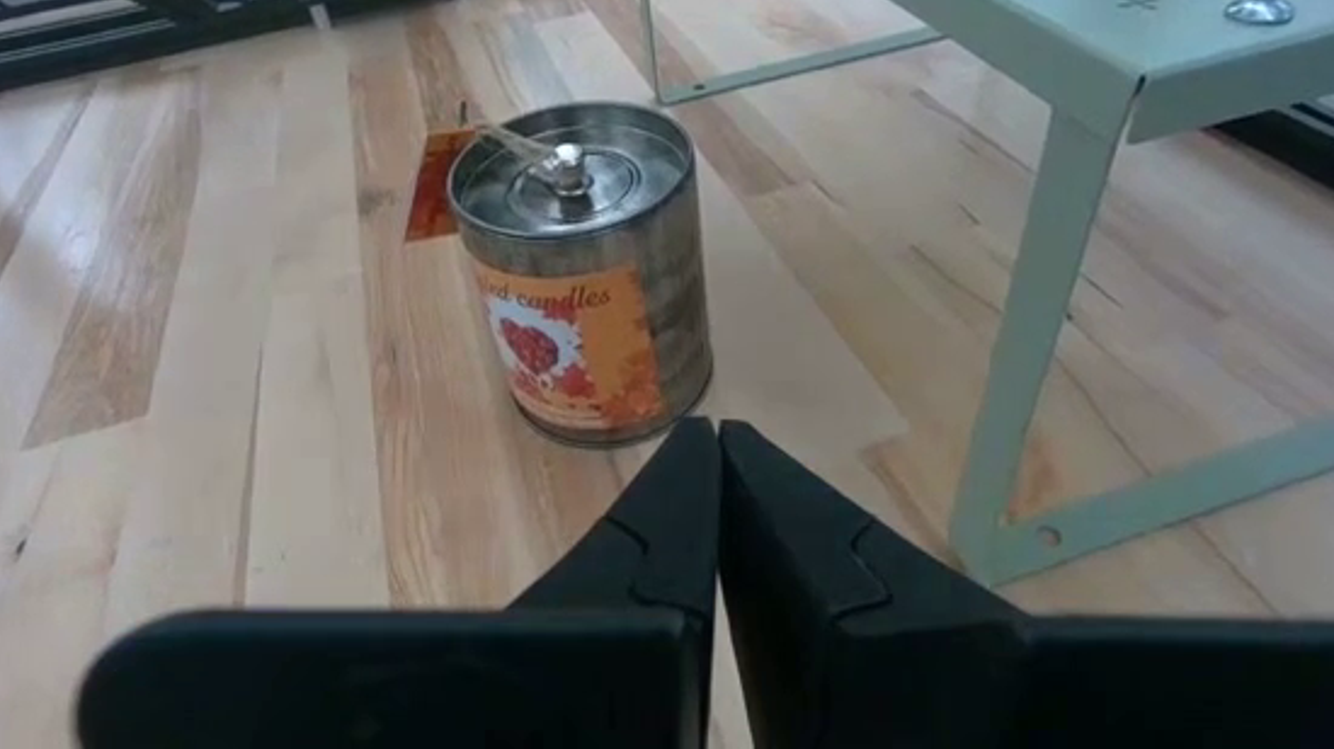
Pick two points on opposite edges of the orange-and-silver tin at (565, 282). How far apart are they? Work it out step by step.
Physical size ≈ 6.9 cm
Opposite edges: (485, 309), (701, 238)
Apparent size = √((701 - 485)² + (309 - 238)²) = 227 px
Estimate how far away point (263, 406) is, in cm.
30.1
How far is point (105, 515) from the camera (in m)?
0.268
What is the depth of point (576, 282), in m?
0.222
